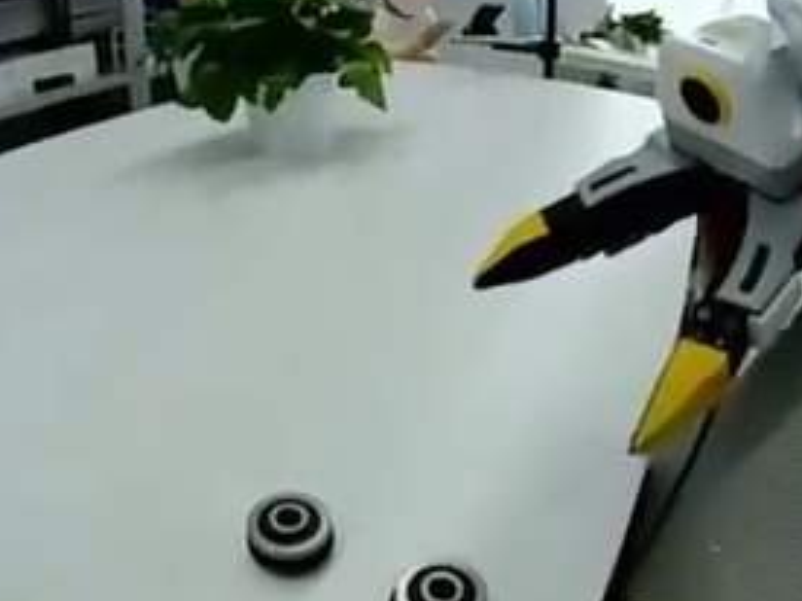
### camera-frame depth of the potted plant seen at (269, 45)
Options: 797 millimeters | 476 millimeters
797 millimeters

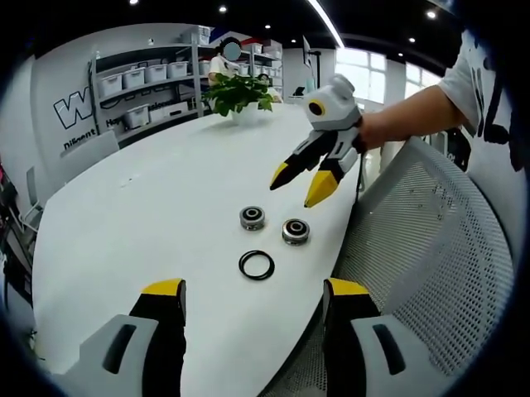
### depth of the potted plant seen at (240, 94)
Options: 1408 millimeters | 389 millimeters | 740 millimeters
740 millimeters

